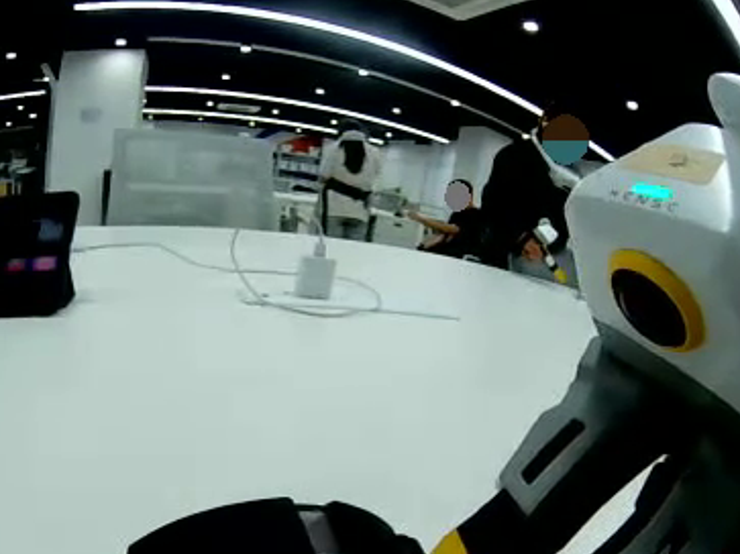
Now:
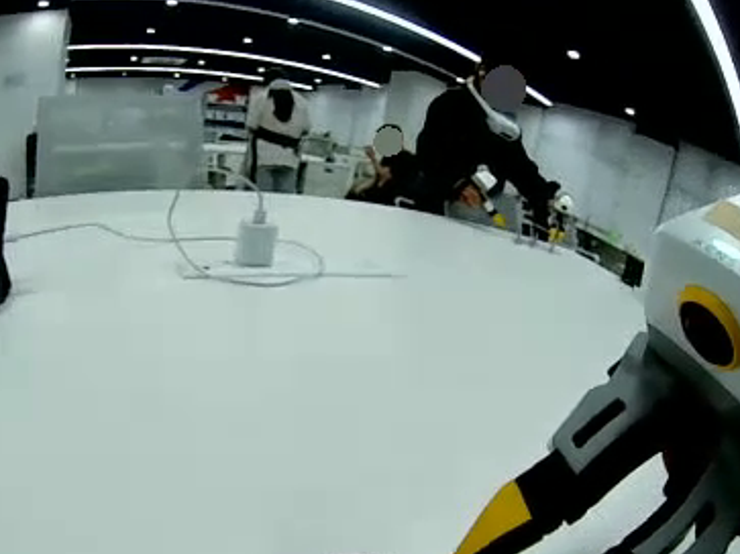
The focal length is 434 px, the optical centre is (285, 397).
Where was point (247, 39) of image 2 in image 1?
[319, 90]
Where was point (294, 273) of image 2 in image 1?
[350, 307]
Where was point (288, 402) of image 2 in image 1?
[329, 416]
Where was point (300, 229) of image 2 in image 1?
[361, 270]
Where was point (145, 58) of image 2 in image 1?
[221, 104]
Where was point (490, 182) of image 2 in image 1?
[551, 236]
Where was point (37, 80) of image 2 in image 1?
[114, 116]
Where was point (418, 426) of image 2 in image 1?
[460, 450]
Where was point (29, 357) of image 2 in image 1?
[82, 355]
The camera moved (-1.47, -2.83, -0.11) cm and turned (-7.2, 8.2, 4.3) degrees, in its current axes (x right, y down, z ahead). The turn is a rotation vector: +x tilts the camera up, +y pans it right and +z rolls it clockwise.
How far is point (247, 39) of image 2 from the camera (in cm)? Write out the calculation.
Same point in image 1: (319, 90)
Lens distortion: too large to triangulate
Depth by eye ≈ 427.8 cm
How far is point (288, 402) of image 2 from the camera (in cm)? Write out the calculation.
Same point in image 1: (329, 416)
Lens distortion: small
Without the rotation = (329, 416) rotated by (7.2, -8.2, -4.3) degrees = (266, 360)
Shift in y = 360 - 402 = -42 px
Pixels from centre = 360 - 397 = -37 px
Depth = (focal length × move down - pixels from centre × move ahead) / shift = (434 × (-2.83) - (-37) × (-0.11)) / (-42) = (-1228.22 - 4.07) / (-42) = -1232.29 / (-42) = 29.3 cm
